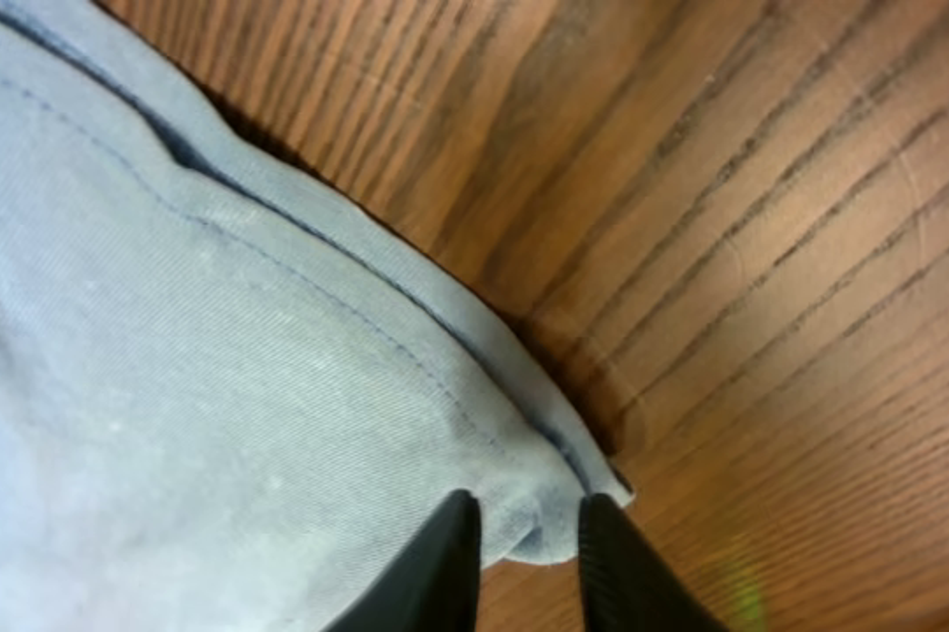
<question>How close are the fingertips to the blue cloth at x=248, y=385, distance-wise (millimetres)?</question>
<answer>About 77 mm.</answer>
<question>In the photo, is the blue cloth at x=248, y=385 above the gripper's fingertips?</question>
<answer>Yes.</answer>
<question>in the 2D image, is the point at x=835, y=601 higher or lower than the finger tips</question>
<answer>Lower.</answer>
